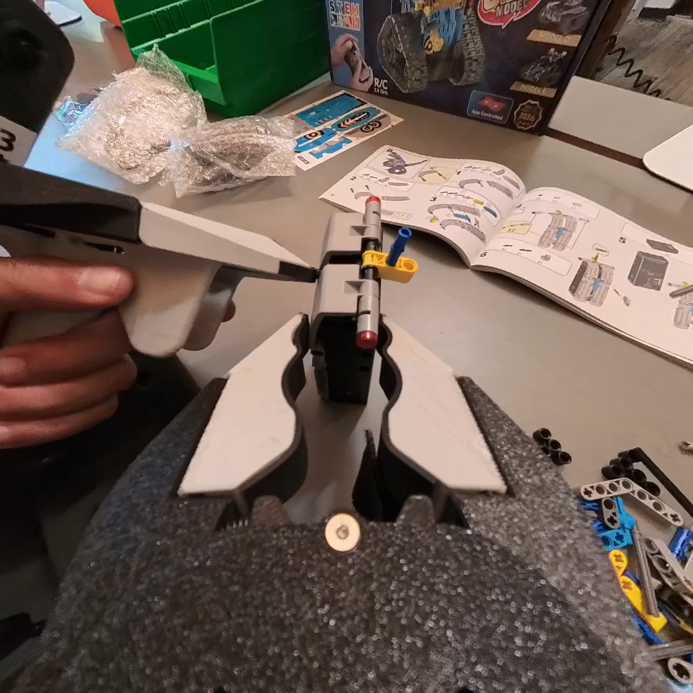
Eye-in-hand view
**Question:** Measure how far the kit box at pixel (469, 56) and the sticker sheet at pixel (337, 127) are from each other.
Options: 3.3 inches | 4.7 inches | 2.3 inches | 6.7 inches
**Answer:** 6.7 inches

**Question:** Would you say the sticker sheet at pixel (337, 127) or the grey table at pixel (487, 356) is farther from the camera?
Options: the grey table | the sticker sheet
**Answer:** the sticker sheet

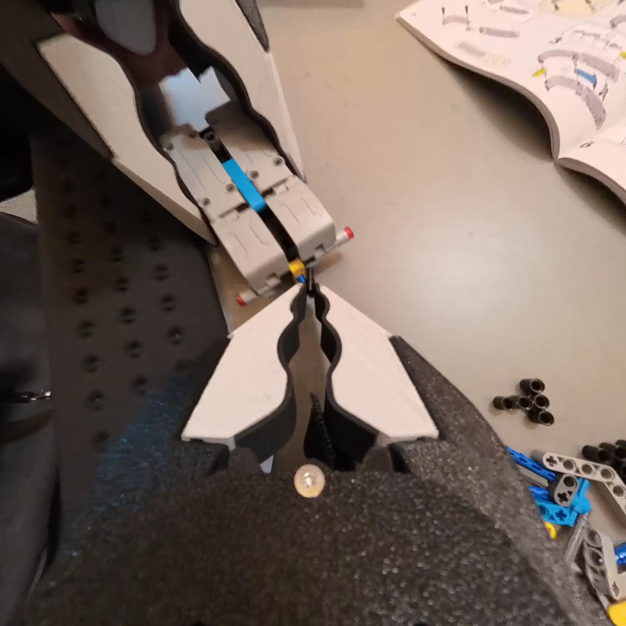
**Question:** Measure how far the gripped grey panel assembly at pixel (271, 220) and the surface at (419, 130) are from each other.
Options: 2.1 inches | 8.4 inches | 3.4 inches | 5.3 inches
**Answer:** 5.3 inches

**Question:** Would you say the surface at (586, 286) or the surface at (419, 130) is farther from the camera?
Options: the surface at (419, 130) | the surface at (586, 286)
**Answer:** the surface at (419, 130)

